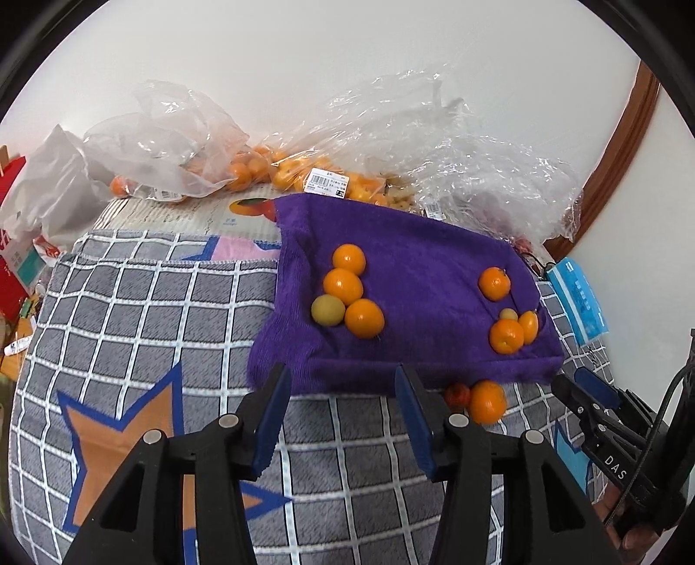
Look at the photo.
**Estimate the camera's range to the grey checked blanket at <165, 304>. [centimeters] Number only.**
19.9

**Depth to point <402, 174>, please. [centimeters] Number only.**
35.3

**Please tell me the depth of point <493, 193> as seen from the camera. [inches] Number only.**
12.3

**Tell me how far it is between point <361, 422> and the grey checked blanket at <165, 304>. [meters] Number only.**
0.192

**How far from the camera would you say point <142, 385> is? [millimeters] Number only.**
153

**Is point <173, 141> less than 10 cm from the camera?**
Nope

